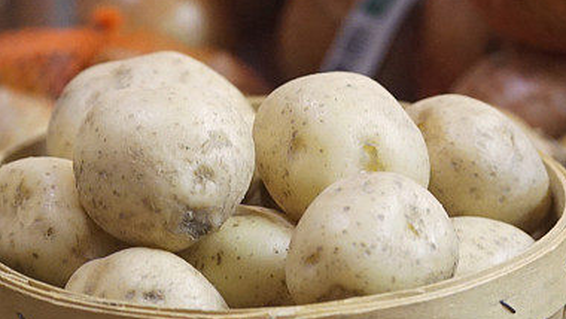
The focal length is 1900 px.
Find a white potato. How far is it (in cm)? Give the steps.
Pixel: (127, 78)
Edge pixels: (52, 111), (215, 70)
Apparent span = √((215 − 52)² + (111 − 70)²) = 168 px
Physical span ≈ 6.6 cm
Distance from the camera = focal length × physical span ÷ apparent span = 1900 × 6.6 ÷ 168 = 74.6 cm
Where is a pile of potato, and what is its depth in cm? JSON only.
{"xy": [230, 155], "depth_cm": 68.5}
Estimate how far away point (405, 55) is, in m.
1.146
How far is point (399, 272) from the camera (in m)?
0.654
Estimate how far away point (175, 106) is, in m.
0.684
